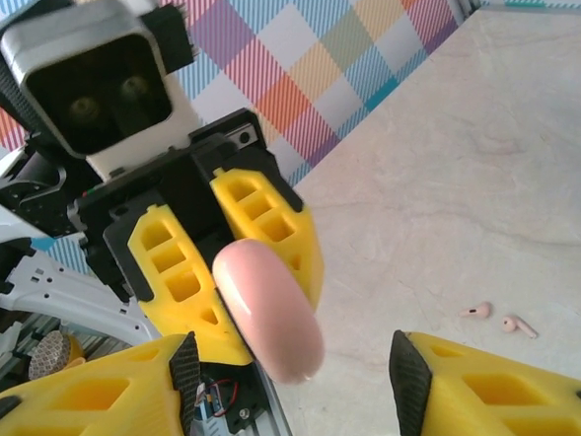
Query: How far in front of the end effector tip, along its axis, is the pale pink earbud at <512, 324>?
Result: 230 millimetres.
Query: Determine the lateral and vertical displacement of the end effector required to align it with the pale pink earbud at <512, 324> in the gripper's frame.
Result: Right 225 millimetres, down 205 millimetres.
